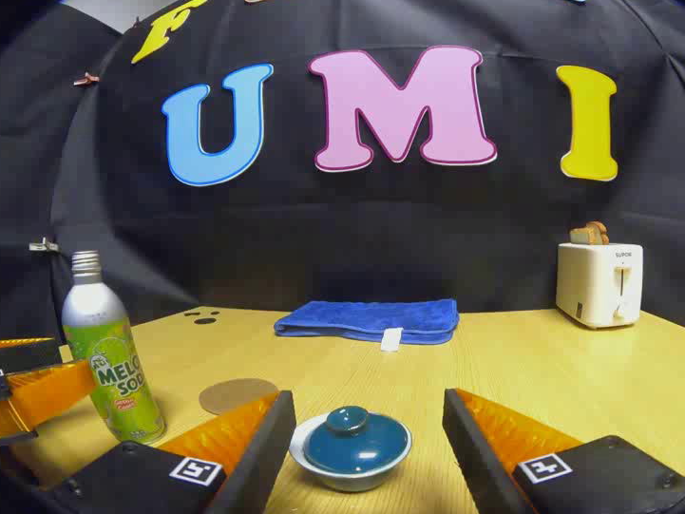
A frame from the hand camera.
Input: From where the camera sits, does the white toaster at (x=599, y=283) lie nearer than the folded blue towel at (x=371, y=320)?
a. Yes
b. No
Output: a. Yes
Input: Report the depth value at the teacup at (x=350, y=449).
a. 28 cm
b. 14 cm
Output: b. 14 cm
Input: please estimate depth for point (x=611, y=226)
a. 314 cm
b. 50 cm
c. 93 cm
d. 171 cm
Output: b. 50 cm
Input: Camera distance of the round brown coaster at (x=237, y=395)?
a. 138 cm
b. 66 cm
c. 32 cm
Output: c. 32 cm
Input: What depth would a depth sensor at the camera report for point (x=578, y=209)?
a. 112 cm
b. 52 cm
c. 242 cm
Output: b. 52 cm
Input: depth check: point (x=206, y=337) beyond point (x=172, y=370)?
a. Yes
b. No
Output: a. Yes
